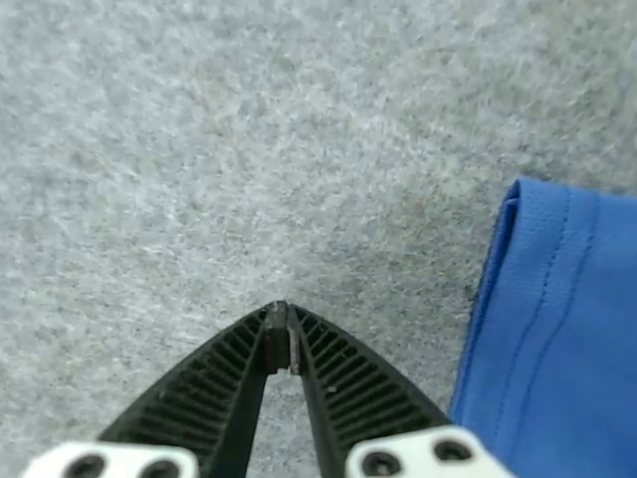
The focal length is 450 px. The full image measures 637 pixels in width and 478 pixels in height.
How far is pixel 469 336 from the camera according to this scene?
0.13 metres

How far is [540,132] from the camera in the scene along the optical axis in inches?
4.64

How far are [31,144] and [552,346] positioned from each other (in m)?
0.15

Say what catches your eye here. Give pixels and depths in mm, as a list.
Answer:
- grey worktop [250,149]: 123 mm

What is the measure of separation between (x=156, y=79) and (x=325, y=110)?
4.5 cm

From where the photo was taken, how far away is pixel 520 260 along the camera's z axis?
4.41 inches

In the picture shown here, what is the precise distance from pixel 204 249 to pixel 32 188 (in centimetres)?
5.1

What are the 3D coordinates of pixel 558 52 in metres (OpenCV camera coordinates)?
(0.063, -0.045, 0.113)

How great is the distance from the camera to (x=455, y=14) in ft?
0.37

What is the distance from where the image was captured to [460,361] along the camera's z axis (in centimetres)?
13.4

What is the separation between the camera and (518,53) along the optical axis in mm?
114

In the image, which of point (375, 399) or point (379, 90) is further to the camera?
point (379, 90)

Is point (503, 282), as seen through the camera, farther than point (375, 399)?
Yes

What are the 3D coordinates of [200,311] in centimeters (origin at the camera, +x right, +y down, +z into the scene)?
(-3.2, 2.3, 13.6)

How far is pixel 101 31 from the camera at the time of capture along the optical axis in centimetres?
11.8

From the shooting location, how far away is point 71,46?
119 mm

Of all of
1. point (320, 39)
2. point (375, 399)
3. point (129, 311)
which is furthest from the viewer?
point (129, 311)

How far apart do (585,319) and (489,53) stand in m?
0.07
